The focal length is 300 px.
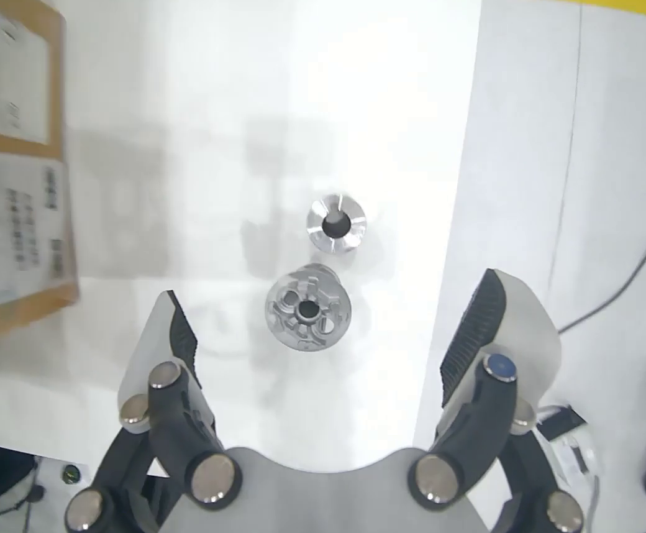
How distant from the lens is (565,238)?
761mm

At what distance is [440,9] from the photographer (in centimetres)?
20.8

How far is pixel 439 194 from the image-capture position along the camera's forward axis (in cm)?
23.8

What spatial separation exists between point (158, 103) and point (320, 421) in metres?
0.313

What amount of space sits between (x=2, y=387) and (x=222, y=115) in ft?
1.149

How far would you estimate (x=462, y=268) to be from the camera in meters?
0.800

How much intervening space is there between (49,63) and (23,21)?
0.032m

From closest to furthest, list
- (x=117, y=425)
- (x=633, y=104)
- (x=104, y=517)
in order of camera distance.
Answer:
(x=104, y=517) < (x=117, y=425) < (x=633, y=104)

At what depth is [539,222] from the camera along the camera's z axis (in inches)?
29.94

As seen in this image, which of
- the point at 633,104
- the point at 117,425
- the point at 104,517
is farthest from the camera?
the point at 633,104

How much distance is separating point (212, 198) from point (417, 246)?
174 mm

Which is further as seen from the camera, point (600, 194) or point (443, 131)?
point (600, 194)

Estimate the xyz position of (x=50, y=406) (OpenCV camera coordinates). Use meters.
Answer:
(-0.277, 0.143, 0.305)

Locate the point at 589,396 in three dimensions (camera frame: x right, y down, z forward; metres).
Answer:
(0.778, 0.386, 0.825)

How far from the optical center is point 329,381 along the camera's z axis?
28.5 cm

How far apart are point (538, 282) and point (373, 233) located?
767 mm

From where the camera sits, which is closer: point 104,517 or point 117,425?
point 104,517

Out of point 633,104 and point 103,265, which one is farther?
point 633,104

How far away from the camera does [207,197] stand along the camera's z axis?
0.252 meters

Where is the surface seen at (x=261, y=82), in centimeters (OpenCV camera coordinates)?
(-4.9, -13.9, 22.8)

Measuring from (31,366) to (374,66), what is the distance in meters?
0.415

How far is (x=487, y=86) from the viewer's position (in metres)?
0.720

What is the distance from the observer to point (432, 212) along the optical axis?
0.242 metres
